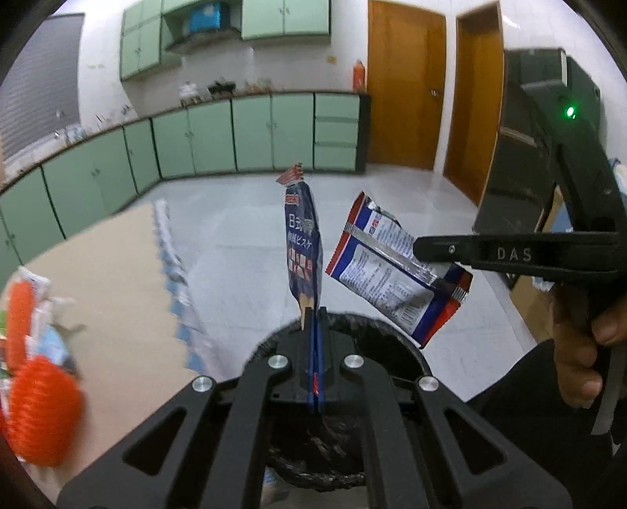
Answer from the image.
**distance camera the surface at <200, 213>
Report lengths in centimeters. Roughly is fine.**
154 cm

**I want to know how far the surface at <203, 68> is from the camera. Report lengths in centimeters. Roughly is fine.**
185 cm

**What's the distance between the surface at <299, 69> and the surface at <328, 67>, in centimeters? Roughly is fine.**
30 cm

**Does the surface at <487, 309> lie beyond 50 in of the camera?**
no

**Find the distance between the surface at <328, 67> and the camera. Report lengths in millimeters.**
1920 mm

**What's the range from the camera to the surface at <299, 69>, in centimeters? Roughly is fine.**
193 cm

